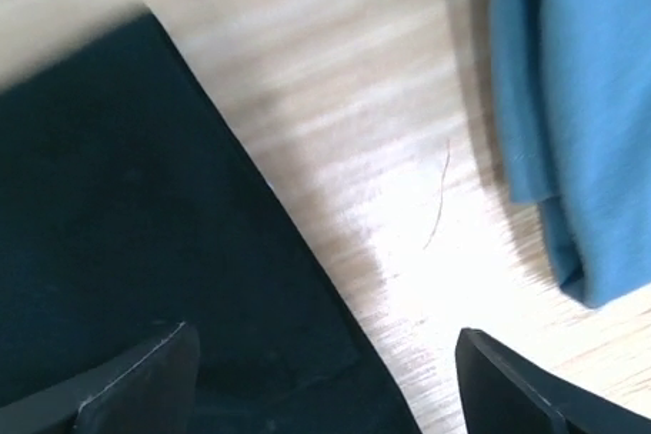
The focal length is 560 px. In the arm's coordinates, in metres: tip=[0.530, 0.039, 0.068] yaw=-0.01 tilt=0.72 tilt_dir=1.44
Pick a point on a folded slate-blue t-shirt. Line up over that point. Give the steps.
Folded slate-blue t-shirt: at (646, 93)
Going straight down, the gripper lands at: (312, 310)
Offset right in the image ≈ 0.096 m
Offset up in the image ≈ 0.070 m
Image right, in the arm's axes = (cos(yaw), sin(yaw)) = (cos(-0.01), sin(-0.01)) = (1.000, -0.010)
Image up, in the arm's axes = (-sin(yaw), cos(yaw)) = (0.010, 1.000)
Move = offset right * image right + offset up * image up = 0.096 * (1.000, -0.010) + 0.070 * (0.010, 1.000) = (0.097, 0.069) m
Target = tip + move = (0.530, 0.039) + (0.097, 0.069) = (0.627, 0.108) m
Length of the move = sqrt(0.097^2 + 0.069^2) = 0.119 m
Lined up before moving (within 0.02 m)? 0.119 >= 0.02, so no
